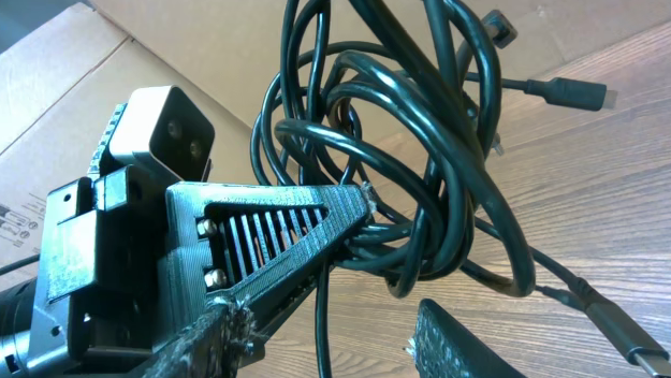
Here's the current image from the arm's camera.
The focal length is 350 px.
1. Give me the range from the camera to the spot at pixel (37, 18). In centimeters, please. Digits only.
89.3
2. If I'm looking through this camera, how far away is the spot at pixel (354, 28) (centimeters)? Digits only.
69.4
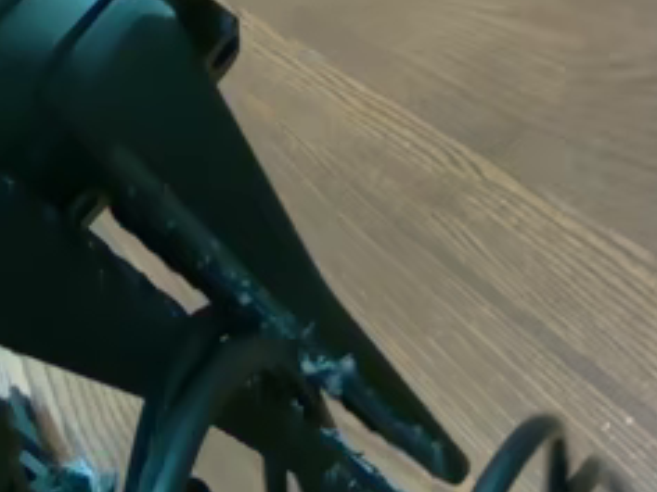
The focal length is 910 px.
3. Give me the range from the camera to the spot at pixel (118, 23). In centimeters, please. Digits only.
11.0
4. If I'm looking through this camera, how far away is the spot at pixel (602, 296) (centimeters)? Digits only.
55.2
